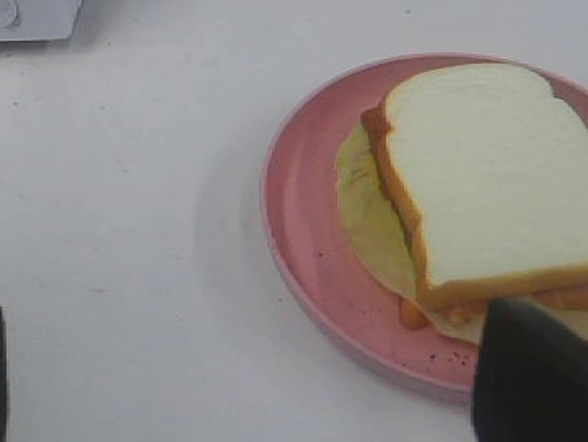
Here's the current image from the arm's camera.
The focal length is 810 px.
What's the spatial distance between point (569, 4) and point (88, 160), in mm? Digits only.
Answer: 336
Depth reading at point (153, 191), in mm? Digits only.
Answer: 457
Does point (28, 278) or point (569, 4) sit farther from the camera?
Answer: point (569, 4)
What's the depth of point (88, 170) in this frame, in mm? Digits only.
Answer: 466
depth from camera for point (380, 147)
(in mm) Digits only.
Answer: 416
